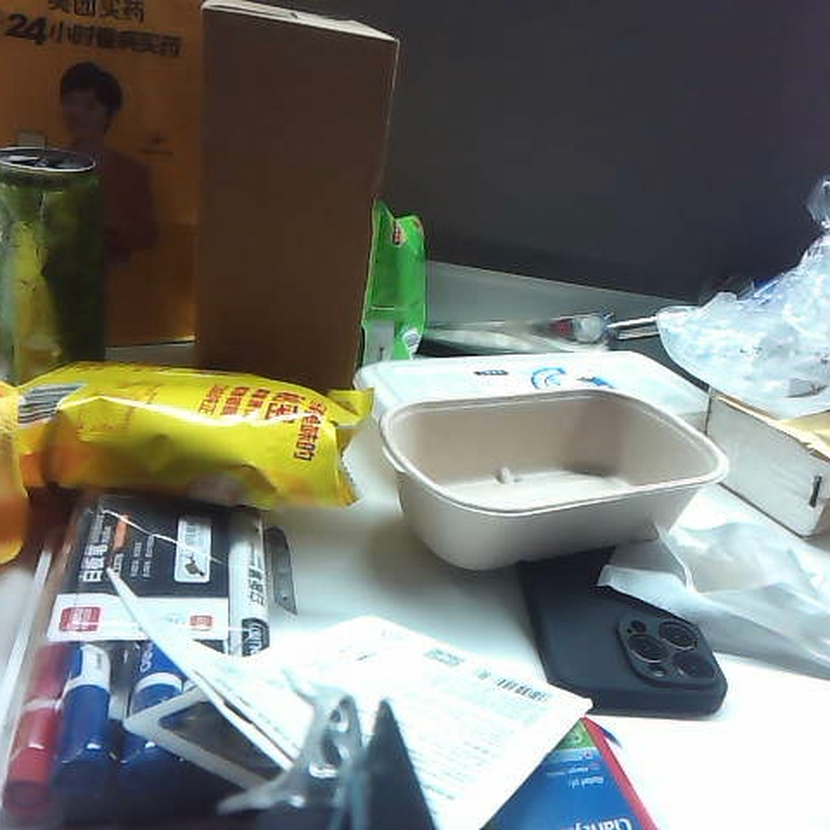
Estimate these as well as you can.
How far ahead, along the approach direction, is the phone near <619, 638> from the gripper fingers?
~0.199 m
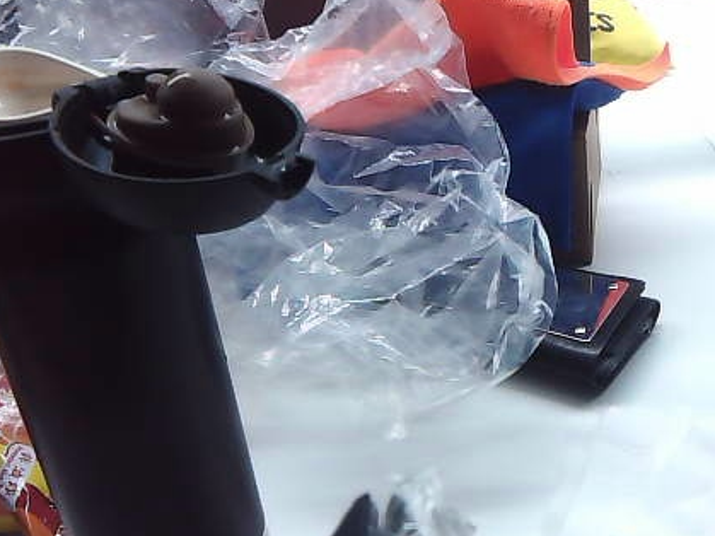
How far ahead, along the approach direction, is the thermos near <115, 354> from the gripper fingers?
~0.108 m
